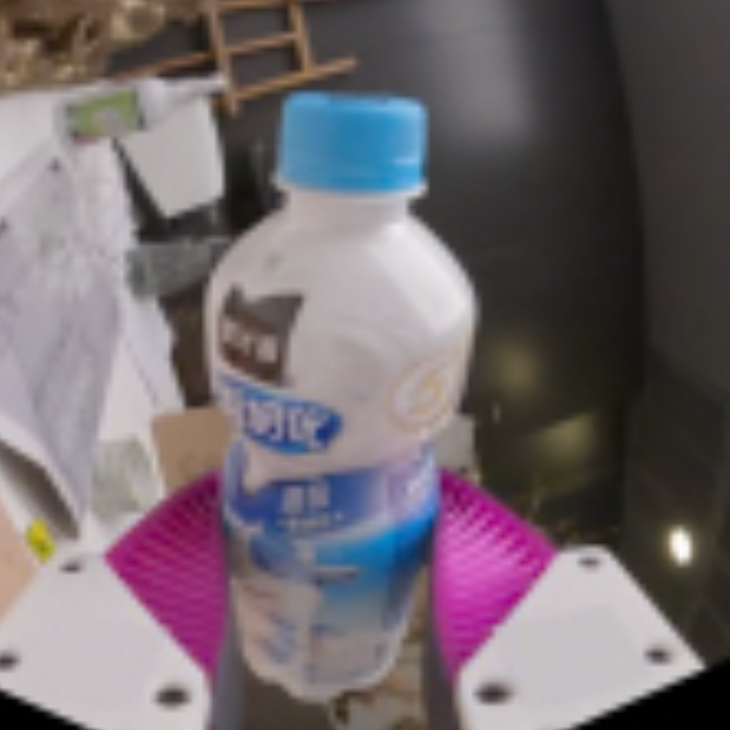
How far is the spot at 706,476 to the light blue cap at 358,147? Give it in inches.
Roughly 122 in.
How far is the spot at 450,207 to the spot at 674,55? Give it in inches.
Roughly 48 in.
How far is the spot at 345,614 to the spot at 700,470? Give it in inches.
Roughly 122 in.
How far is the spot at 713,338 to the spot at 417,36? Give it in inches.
Roughly 75 in.
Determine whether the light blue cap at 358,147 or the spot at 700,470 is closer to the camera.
The light blue cap at 358,147.
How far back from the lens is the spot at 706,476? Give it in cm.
Roughly 255 cm.
